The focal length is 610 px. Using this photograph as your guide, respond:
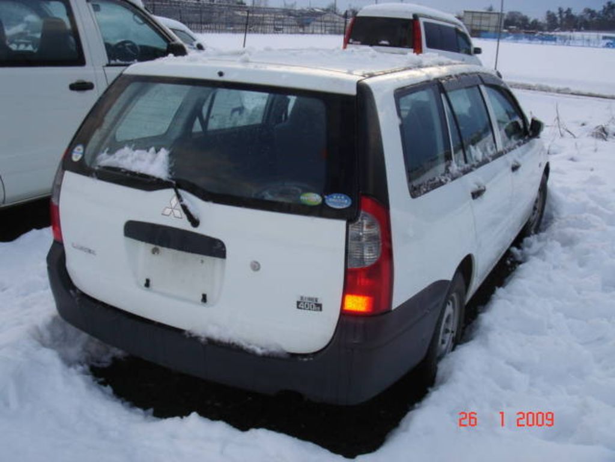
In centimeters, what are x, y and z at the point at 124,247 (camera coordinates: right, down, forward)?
(-79, 7, 264)

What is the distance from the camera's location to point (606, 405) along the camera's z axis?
288 centimetres

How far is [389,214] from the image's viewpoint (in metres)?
2.39

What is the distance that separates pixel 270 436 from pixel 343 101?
1387 mm

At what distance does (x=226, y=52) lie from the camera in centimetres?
330

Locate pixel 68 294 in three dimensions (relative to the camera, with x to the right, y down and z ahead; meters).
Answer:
(-1.13, 0.30, 2.88)

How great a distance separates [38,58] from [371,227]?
3.57 metres

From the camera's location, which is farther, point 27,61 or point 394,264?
point 27,61

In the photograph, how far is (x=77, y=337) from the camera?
331 centimetres

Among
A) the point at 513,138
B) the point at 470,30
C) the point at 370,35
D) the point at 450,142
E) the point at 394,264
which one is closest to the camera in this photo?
the point at 394,264

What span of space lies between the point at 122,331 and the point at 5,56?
2805mm

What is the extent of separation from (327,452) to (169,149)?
1.45 m

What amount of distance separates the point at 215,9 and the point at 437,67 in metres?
54.6

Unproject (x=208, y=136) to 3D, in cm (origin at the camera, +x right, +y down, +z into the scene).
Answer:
(-44, -41, 268)

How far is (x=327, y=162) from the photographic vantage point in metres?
2.39

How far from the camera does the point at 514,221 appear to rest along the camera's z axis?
4.54m

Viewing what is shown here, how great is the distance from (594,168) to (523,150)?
3916 millimetres

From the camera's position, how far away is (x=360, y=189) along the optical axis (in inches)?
92.4

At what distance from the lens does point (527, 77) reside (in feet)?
75.8

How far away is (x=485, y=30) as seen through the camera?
57.3 meters

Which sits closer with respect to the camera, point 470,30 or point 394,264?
point 394,264

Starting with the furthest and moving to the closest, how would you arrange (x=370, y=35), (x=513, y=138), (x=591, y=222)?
(x=370, y=35)
(x=591, y=222)
(x=513, y=138)
